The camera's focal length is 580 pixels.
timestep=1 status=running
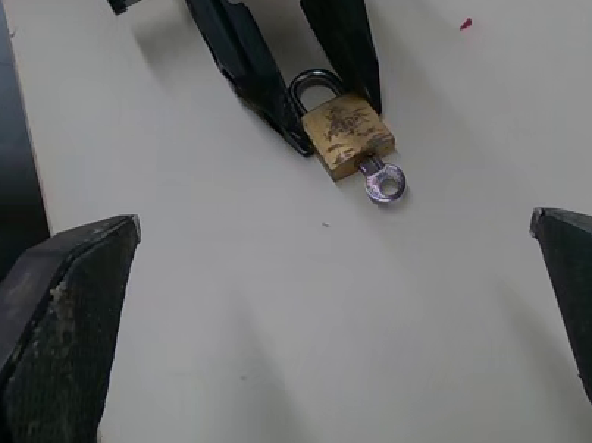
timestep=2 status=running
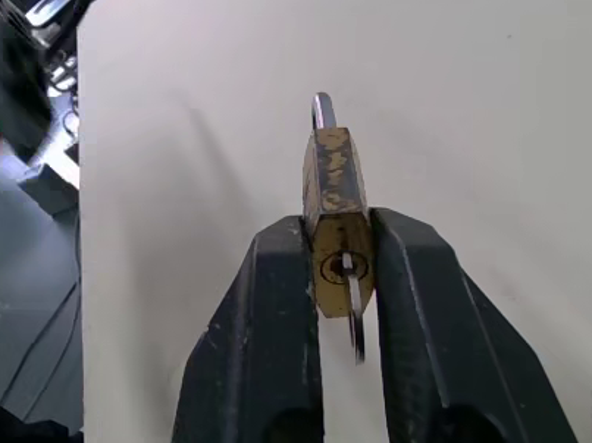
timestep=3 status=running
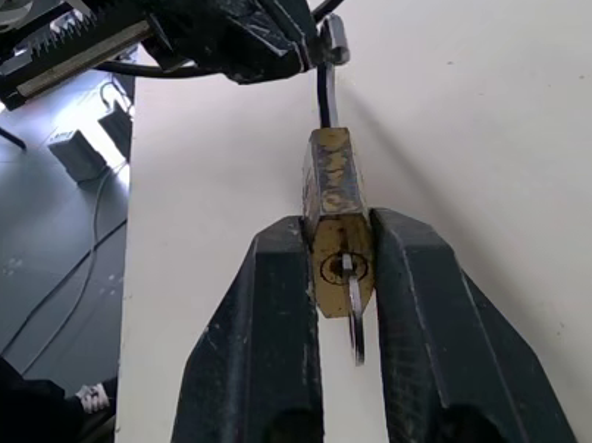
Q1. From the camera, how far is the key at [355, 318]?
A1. Looks like 0.098 m.

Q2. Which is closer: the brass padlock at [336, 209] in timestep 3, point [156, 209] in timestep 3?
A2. The nearer one is the brass padlock at [336, 209] in timestep 3.

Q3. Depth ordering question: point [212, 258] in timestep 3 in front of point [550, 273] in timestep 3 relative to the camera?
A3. no

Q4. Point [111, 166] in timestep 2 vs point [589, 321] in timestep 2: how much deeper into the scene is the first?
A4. Around 0.198 m, I think.

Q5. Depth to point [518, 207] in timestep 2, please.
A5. Maybe 0.201 m.

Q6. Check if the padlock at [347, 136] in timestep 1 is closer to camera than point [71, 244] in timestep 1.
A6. no

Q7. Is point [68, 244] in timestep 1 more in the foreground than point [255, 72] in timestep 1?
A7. yes

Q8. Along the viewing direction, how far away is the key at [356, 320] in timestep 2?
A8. Around 0.097 m.

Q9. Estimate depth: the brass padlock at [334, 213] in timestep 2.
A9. Close to 0.093 m.

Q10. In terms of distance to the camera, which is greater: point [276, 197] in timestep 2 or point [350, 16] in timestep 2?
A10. Point [350, 16] in timestep 2, it's more distant.

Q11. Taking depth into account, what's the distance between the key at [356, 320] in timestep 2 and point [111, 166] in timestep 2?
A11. The distance is about 0.303 m.

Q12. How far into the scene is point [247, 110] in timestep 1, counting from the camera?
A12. Point [247, 110] in timestep 1 sits about 0.206 m away.

